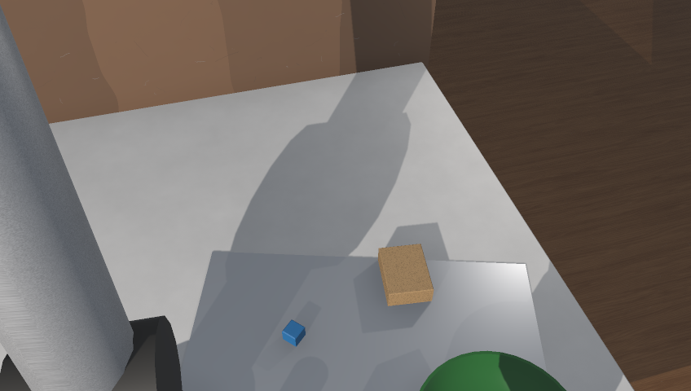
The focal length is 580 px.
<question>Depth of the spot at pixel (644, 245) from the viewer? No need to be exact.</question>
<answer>Maybe 148 cm.</answer>
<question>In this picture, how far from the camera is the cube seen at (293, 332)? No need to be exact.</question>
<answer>Maybe 59 cm.</answer>
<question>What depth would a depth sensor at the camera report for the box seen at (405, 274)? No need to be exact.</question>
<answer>About 63 cm from the camera.</answer>
